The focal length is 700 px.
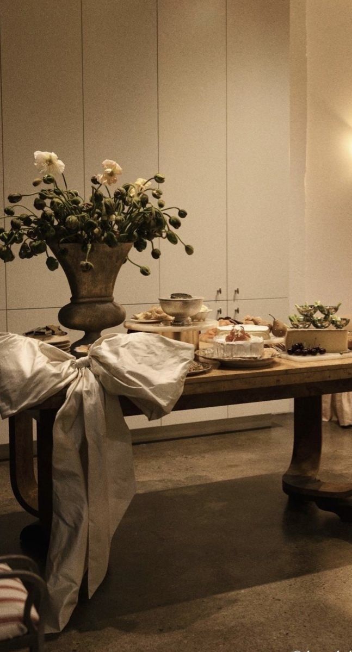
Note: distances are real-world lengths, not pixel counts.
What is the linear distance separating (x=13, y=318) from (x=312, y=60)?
3.07 m

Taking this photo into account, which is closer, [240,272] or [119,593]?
[119,593]

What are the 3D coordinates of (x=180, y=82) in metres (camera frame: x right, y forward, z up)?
(0.03, 4.69, 1.64)

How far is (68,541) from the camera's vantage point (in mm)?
2271

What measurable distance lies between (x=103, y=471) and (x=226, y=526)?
1.18m

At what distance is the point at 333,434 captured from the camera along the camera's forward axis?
491 cm

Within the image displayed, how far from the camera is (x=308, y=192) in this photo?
5.46 metres

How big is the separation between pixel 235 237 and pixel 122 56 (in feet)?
4.66

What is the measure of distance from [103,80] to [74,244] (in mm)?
2318

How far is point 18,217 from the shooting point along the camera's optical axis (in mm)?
2564

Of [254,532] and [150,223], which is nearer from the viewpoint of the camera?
[150,223]

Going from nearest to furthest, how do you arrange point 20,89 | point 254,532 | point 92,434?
1. point 92,434
2. point 254,532
3. point 20,89

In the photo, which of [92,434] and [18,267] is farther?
[18,267]

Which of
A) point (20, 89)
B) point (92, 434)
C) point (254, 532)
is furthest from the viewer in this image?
point (20, 89)

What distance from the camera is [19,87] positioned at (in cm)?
425

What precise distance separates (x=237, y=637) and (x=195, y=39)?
382 centimetres

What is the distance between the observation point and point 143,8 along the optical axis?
453cm

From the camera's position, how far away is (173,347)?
237cm

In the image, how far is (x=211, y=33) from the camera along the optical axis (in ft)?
15.6

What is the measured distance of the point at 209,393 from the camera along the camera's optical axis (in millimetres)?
2510

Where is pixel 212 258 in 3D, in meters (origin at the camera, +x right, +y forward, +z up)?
(0.26, 4.86, 0.47)

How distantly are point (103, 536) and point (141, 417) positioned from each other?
2477mm

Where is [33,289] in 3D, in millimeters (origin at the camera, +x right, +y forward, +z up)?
(-895, 4379, 232)
